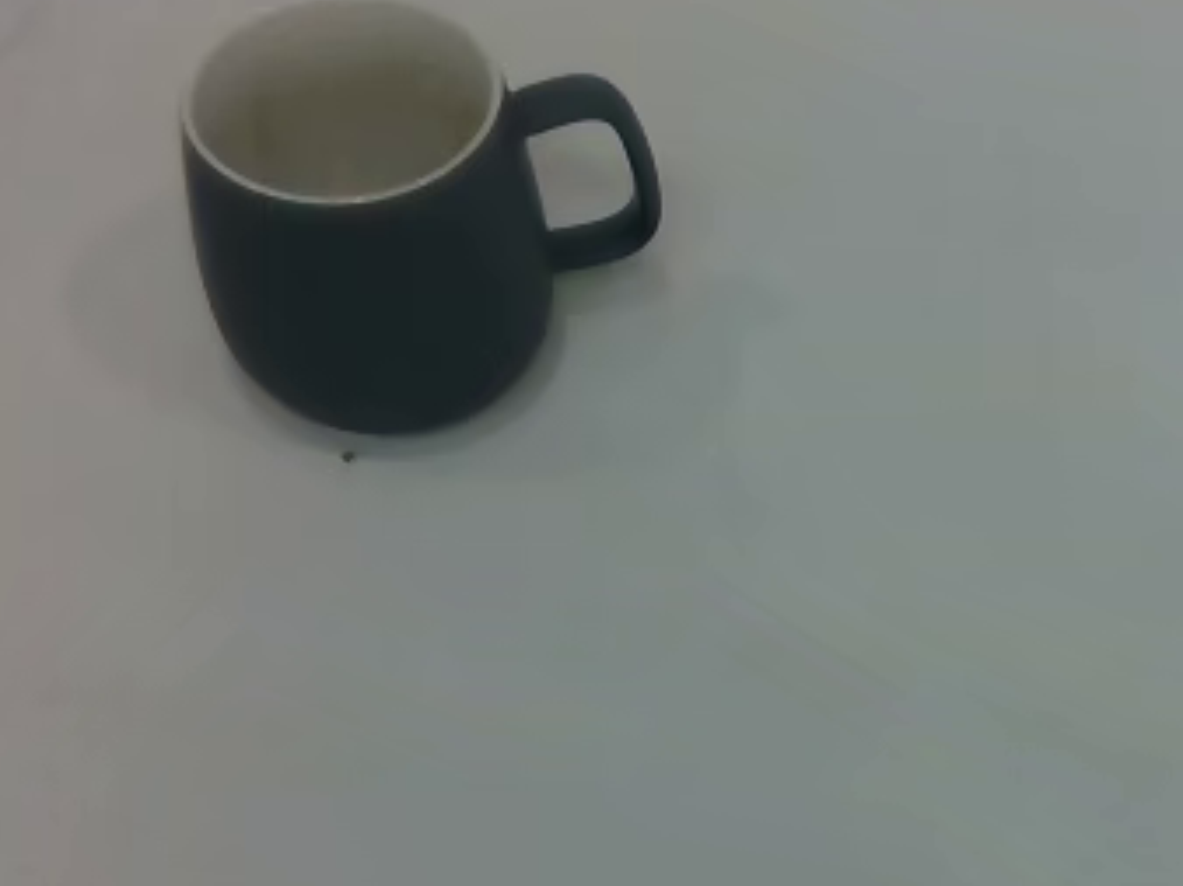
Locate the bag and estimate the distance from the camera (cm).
I can't spot any bag.

